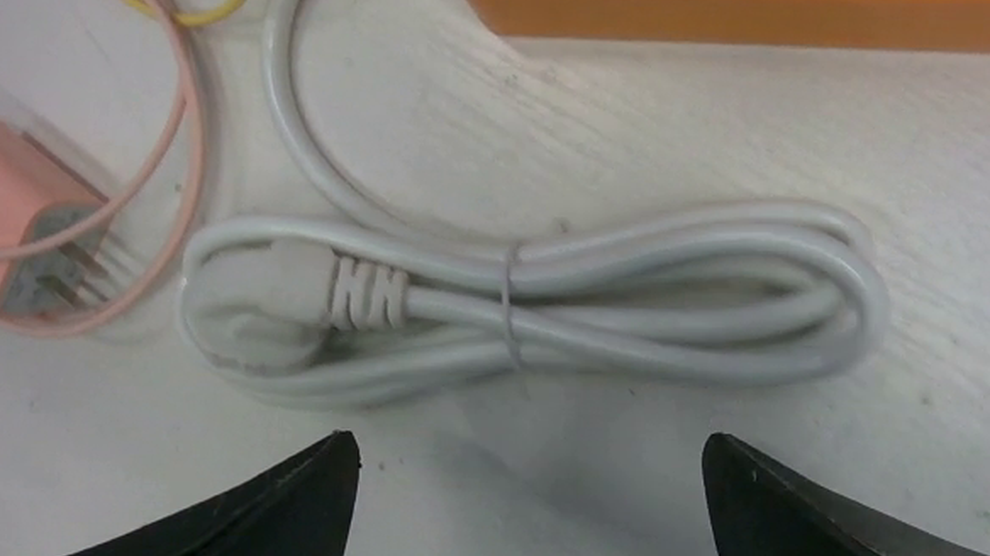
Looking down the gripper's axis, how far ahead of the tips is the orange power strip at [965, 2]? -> 5.1 cm.
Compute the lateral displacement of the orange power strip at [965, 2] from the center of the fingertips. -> 8.3 cm to the right.
